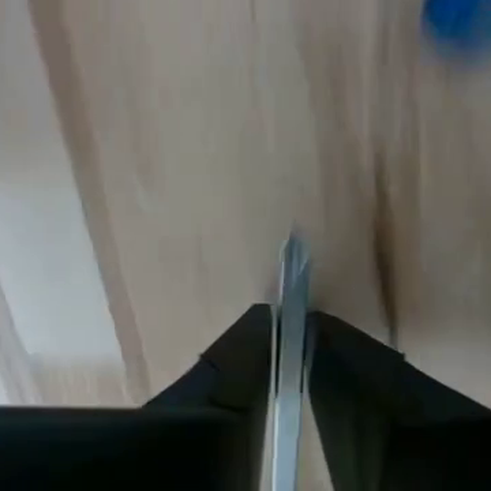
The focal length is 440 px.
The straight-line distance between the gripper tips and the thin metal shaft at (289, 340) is 3mm.
